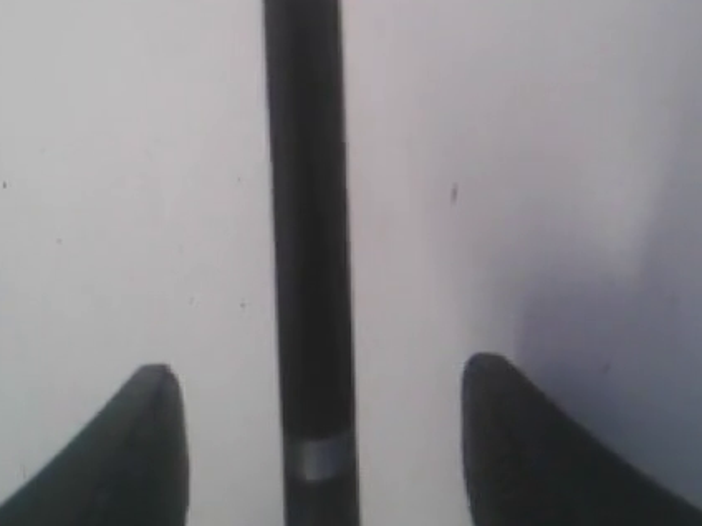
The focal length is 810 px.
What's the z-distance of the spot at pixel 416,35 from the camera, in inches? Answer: 5.3 inches.
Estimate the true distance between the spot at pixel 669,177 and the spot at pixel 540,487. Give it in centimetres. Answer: 4.4 centimetres.
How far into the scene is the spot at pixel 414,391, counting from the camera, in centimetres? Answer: 14.9 centimetres.
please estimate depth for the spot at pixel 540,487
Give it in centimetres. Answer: 8.7 centimetres.
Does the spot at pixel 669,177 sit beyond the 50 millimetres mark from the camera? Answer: Yes.
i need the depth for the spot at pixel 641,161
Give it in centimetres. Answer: 10.9 centimetres.
